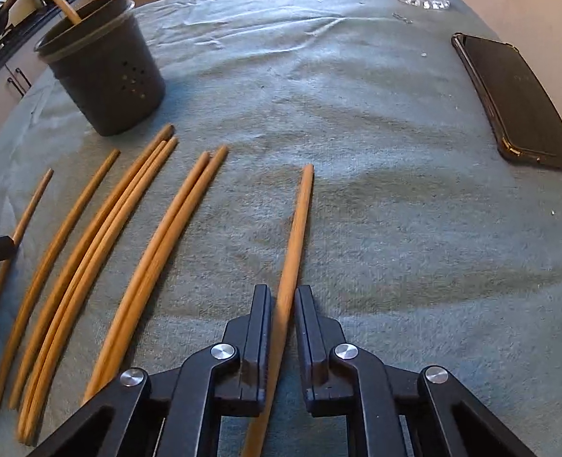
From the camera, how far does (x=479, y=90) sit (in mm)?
170

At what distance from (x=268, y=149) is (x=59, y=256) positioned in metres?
0.16

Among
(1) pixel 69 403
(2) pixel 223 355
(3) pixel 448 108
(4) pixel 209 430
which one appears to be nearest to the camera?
(4) pixel 209 430

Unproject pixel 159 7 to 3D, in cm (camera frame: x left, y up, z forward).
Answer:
(20.1, 36.2, 35.4)

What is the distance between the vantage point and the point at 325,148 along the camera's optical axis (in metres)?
0.17

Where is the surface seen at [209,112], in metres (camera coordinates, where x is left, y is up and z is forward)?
(0.052, 0.083, 0.195)

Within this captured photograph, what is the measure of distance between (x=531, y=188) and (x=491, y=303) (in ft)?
0.28

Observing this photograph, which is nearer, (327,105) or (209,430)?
(209,430)

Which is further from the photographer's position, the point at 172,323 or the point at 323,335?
the point at 172,323

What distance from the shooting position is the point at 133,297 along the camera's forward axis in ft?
0.44

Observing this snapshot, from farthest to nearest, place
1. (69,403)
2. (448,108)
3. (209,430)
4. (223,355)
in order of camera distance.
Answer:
(448,108), (69,403), (223,355), (209,430)

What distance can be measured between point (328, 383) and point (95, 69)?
219mm

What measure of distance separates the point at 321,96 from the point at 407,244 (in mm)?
118

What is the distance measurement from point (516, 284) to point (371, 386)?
0.11 metres

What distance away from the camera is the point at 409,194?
144 millimetres

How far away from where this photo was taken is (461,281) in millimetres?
119

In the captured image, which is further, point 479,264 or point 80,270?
point 80,270

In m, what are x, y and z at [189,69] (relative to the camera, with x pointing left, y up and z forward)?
(0.083, 0.144, 0.230)

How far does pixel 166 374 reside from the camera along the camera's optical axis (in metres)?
0.07

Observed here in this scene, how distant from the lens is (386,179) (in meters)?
0.15

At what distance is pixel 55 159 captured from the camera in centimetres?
20.8

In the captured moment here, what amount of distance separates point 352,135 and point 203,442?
167 mm

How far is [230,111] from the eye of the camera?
193 millimetres
